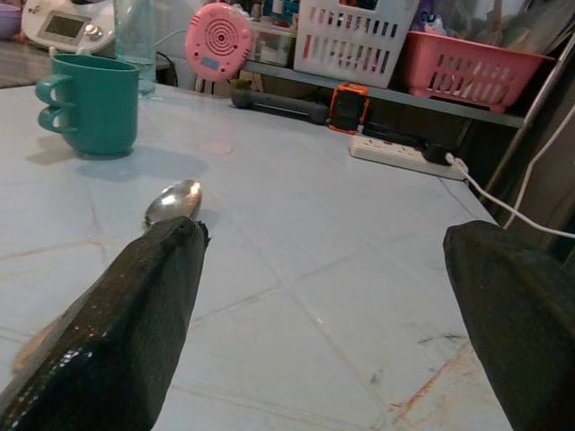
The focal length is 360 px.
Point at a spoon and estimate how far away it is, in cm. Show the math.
Position in the image: (172, 202)
Edge pixels: (148, 207), (201, 197)
Size in the image = sqrt((201 - 148)**2 + (207 - 197)**2) = 54 px
True size ~ 4.3 cm
Depth = focal length * true size / size in the image = 360 * 4.3 / 54 = 28.7 cm
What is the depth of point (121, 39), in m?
0.63
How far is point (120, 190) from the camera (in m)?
0.34
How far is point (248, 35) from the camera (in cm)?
74.7
